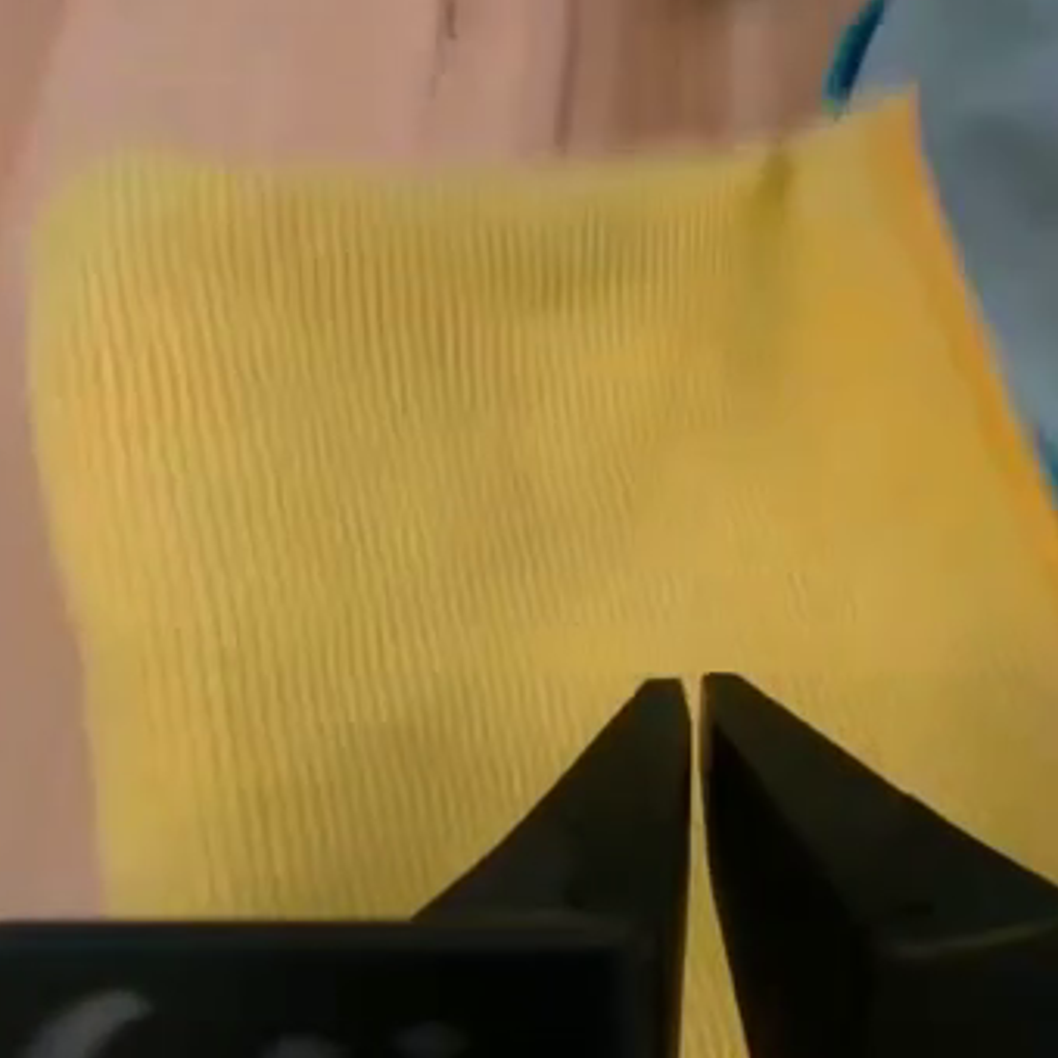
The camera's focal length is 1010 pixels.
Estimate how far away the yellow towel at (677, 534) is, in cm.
15.3
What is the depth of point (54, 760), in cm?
14.1
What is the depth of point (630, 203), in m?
0.169
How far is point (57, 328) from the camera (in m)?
0.140
